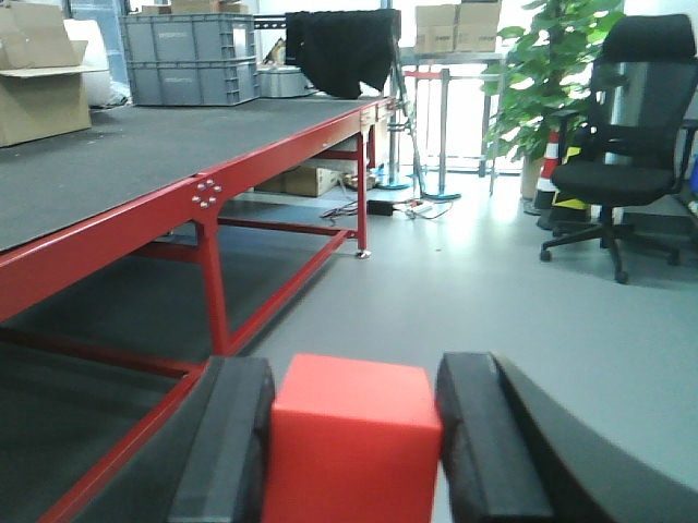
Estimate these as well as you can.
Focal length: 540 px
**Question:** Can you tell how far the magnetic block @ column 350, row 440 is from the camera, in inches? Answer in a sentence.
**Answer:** Seen from the camera, the magnetic block @ column 350, row 440 lies at a depth of 3.7 in.

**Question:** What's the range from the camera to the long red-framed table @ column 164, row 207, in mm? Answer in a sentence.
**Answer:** Relative to the camera, the long red-framed table @ column 164, row 207 sits at a depth of 1276 mm.

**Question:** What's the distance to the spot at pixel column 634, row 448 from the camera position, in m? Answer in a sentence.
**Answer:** The camera sees the spot at pixel column 634, row 448 at a depth of 1.443 m.

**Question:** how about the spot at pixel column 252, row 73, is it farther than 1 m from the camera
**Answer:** Yep

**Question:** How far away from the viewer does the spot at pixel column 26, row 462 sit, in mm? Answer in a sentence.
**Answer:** From the viewpoint of this photo, the spot at pixel column 26, row 462 is 1468 mm away.

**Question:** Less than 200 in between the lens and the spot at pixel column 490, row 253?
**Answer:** Yep

